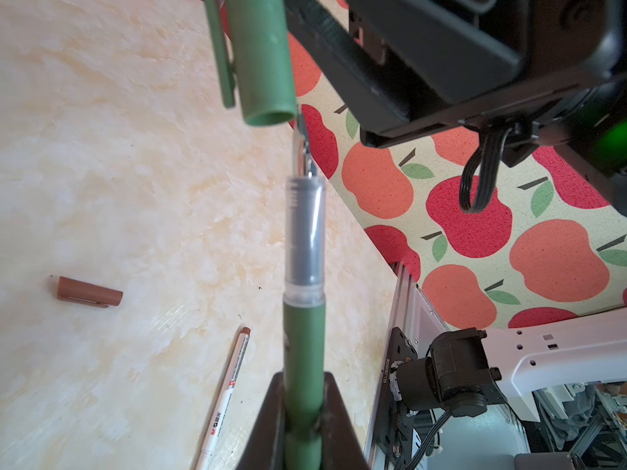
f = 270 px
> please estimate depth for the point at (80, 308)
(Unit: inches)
7.8in
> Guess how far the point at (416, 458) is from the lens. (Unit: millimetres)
363mm
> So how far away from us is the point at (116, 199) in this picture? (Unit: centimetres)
25.2cm
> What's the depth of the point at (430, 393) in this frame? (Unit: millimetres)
387mm
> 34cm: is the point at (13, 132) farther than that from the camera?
no
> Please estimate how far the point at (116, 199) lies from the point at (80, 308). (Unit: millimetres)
101mm
